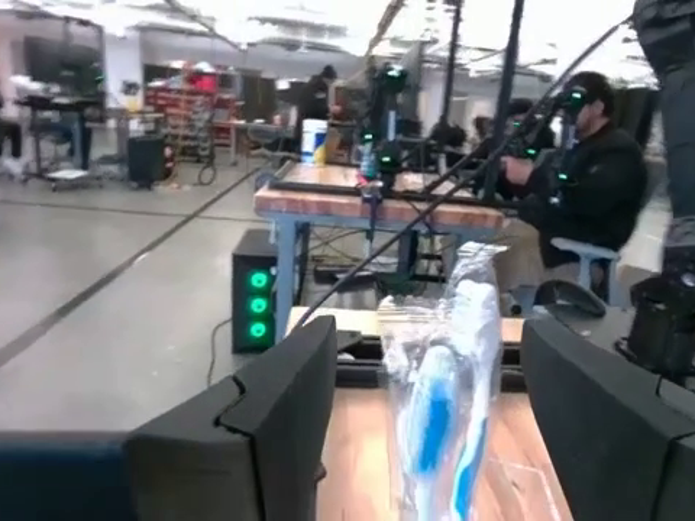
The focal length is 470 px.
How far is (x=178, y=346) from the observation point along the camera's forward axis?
2125 millimetres

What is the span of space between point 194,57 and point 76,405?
4.07m

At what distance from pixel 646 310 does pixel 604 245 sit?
1.42 metres

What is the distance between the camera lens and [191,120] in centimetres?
500.0

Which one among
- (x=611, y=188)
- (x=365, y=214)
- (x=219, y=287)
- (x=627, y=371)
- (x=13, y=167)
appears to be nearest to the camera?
(x=627, y=371)

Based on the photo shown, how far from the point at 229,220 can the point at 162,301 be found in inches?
75.16

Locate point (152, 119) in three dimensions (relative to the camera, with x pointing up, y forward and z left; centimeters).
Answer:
(145.1, 499.6, 199.0)

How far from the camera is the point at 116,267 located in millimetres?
3023

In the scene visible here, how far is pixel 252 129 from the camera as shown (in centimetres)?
500.8

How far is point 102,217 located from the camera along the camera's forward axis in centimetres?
412.2

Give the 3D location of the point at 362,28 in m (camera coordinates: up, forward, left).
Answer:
(2.233, 4.512, -0.153)

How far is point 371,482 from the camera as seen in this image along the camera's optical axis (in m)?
0.33

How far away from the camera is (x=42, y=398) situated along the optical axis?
1.72 metres

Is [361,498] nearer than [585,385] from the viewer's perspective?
No

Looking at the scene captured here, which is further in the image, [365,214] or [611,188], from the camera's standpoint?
[611,188]

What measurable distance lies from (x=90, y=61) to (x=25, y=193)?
1.41 m

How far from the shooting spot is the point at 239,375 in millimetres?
77
